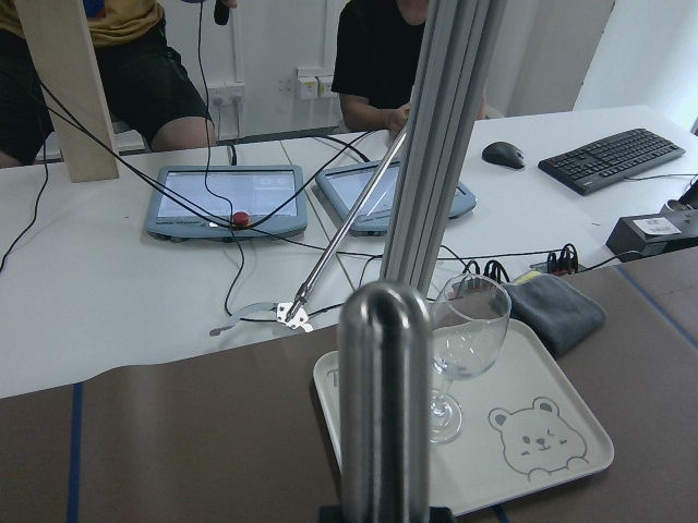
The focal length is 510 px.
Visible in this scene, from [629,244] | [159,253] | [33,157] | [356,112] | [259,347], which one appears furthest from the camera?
[356,112]

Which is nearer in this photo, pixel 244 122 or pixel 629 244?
pixel 629 244

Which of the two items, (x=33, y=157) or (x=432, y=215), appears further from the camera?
(x=33, y=157)

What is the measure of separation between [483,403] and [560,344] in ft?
0.490

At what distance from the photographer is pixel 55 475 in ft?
1.656

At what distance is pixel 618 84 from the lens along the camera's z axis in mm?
2289

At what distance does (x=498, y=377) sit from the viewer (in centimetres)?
63.8

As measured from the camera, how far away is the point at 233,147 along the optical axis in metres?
1.200

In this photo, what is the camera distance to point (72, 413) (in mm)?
556

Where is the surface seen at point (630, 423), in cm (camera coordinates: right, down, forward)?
(33.7, 19.0, 60.5)

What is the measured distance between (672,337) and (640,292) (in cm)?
8.9

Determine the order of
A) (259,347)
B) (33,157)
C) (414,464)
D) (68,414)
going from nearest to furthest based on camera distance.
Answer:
(414,464) → (68,414) → (259,347) → (33,157)

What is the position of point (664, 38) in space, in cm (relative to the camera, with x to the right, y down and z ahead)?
(138.4, -99.3, 221.4)

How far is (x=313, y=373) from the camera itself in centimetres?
60.5

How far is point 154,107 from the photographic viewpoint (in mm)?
1247

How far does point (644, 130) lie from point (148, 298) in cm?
137.3

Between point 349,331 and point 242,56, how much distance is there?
246.5cm

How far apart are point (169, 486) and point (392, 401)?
47.8 centimetres

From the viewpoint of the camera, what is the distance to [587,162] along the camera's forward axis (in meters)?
1.264

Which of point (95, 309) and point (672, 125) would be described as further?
point (672, 125)

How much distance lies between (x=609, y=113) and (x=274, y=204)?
1.125m

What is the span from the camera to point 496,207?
111.4 centimetres

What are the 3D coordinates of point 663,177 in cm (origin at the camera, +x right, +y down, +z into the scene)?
(79.2, -22.1, 127.6)
